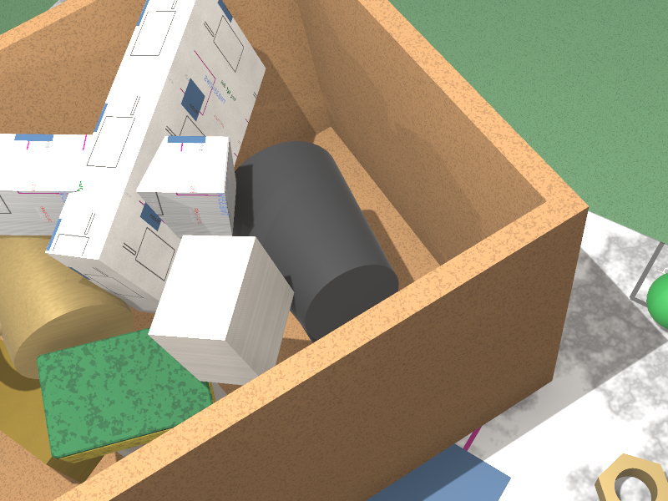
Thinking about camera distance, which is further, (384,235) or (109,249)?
(384,235)

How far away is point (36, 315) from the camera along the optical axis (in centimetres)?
43.0

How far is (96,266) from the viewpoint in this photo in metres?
0.404

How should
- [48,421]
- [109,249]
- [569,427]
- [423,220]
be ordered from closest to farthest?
[109,249] < [48,421] < [569,427] < [423,220]

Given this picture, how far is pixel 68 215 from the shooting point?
16.03 inches

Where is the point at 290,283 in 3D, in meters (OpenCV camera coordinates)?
(-0.025, 0.019, 0.435)

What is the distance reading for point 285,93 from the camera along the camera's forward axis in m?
0.613

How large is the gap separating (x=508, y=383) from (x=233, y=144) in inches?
9.13

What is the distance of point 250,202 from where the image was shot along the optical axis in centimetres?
46.2

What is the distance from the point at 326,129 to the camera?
2.199ft

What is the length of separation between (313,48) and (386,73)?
14.1 centimetres

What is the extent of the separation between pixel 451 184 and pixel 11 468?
1.242 feet

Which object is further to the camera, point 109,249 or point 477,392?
point 477,392

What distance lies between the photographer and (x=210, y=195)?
0.415 metres

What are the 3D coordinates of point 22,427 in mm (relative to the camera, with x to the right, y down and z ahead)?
(-209, 119, 516)

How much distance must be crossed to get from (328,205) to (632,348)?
0.801ft

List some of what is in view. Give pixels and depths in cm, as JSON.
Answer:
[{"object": "sponge", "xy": [115, 395], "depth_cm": 42.9}, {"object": "cup", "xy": [312, 234], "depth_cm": 43.5}]

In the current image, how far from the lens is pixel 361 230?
444mm
